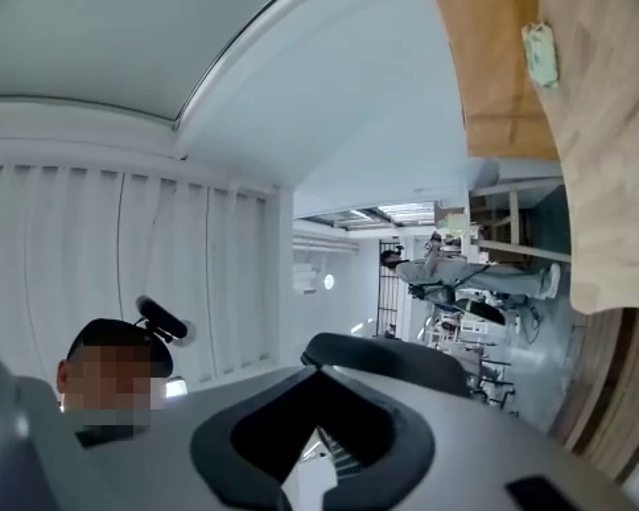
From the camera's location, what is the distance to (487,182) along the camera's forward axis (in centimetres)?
147.0

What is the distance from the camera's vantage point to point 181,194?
1453 millimetres

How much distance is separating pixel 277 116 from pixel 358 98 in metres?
0.425

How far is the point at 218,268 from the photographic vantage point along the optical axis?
1.708 m

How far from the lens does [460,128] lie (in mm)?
880

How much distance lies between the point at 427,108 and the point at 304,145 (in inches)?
30.33

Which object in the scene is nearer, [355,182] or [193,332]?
[193,332]

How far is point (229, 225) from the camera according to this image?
177.8 centimetres

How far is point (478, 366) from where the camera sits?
1632 mm

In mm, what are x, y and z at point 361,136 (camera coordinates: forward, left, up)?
(1119, -254, 731)

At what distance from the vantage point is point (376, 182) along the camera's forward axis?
184.7 centimetres

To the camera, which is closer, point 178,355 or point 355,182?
point 178,355

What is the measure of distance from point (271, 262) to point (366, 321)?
4412mm

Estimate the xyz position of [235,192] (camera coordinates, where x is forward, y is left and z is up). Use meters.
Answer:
(1.784, 0.797, 0.612)

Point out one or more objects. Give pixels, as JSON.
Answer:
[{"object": "case", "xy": [399, 361]}]

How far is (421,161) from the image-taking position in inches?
52.94

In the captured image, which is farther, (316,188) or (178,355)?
(316,188)

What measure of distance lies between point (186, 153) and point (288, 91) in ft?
3.066
